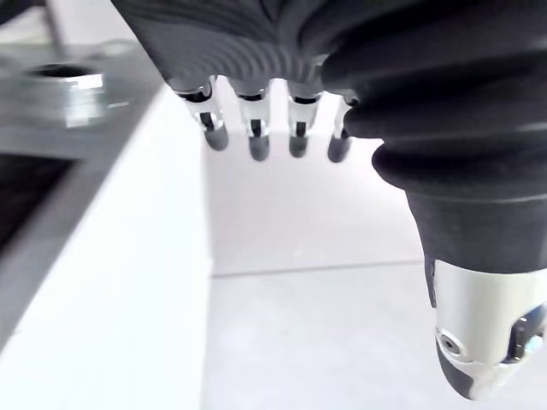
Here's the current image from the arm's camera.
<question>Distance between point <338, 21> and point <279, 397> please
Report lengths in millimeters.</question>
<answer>615 mm</answer>
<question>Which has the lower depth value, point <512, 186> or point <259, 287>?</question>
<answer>point <512, 186></answer>
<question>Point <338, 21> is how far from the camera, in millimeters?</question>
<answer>50 mm</answer>
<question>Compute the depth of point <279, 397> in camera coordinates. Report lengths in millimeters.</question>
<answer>514 mm</answer>
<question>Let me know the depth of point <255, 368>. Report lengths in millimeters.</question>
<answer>551 mm</answer>
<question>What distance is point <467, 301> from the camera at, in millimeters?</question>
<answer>71 mm</answer>
